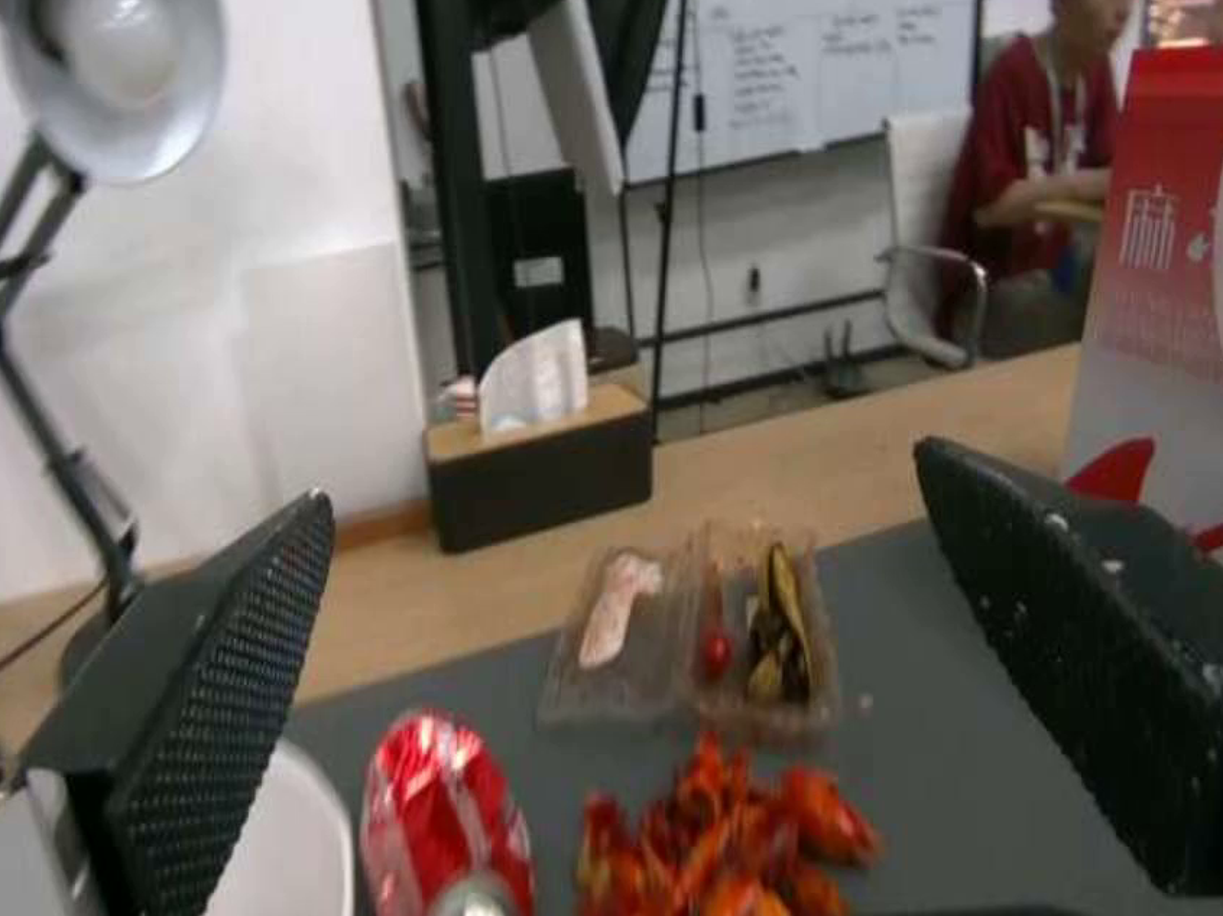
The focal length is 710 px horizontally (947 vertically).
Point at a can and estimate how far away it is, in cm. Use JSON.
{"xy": [441, 809], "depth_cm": 38.9}
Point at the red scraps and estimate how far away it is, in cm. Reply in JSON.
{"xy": [719, 838], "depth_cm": 37.2}
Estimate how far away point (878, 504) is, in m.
0.670
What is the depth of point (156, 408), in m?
0.710
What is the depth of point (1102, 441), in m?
0.499
